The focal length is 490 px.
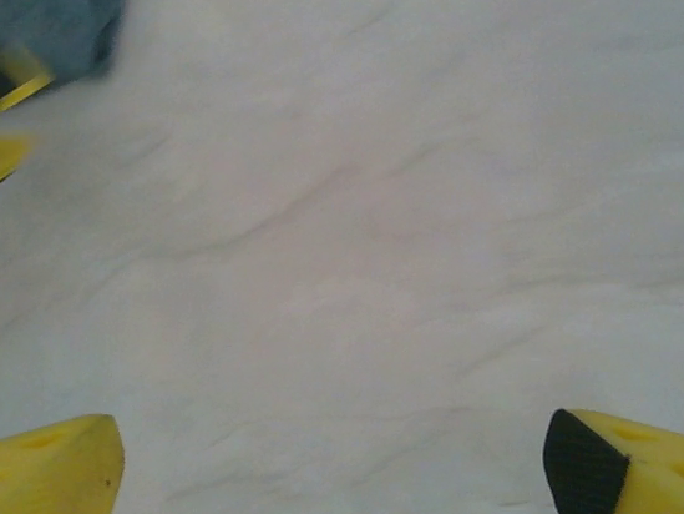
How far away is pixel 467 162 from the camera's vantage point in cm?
33.0

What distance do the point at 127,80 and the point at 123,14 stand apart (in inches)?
3.75

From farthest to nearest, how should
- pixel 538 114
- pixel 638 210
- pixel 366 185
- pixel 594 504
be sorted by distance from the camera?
pixel 366 185 > pixel 538 114 > pixel 638 210 > pixel 594 504

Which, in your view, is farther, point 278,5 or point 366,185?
point 278,5

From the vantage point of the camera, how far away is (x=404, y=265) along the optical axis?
0.330 meters

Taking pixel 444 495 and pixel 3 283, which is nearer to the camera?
pixel 444 495

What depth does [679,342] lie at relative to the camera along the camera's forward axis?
0.848 feet

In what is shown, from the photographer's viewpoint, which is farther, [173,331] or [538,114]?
[173,331]

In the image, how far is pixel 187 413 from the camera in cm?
36.9

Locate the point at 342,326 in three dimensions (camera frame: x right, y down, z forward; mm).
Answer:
(0, 47, 336)

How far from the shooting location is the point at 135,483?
37.2 cm

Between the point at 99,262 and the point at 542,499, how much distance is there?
0.404 metres

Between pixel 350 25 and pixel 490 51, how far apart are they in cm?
12.1

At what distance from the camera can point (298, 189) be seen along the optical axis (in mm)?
380

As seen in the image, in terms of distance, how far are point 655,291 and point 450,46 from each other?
0.213 meters

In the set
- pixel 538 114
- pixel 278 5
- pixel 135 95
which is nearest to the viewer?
pixel 538 114

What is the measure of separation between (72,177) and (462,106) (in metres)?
0.399

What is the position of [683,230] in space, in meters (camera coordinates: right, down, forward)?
(0.186, -0.015, 0.270)

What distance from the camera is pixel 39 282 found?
0.480 meters

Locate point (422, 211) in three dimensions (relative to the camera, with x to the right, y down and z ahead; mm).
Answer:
(55, -31, 334)

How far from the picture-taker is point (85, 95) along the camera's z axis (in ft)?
1.732

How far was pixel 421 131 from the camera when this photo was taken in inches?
13.74

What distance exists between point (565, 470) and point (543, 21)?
12.91 inches
